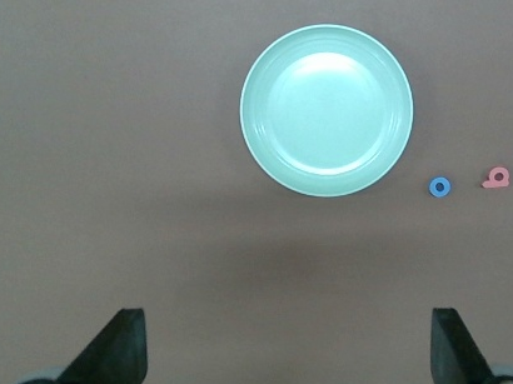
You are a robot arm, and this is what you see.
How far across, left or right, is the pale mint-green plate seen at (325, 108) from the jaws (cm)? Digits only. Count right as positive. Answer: +1.6
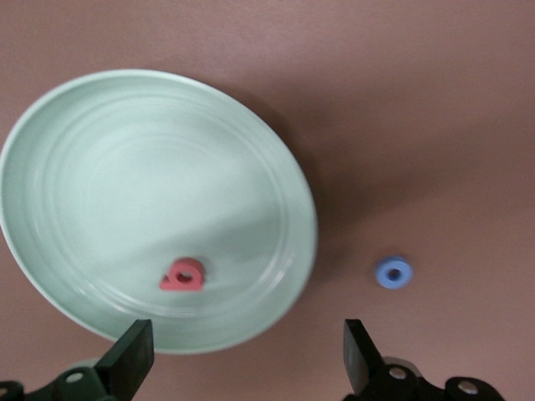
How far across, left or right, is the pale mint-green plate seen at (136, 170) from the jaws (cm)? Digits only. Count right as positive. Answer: -7.5
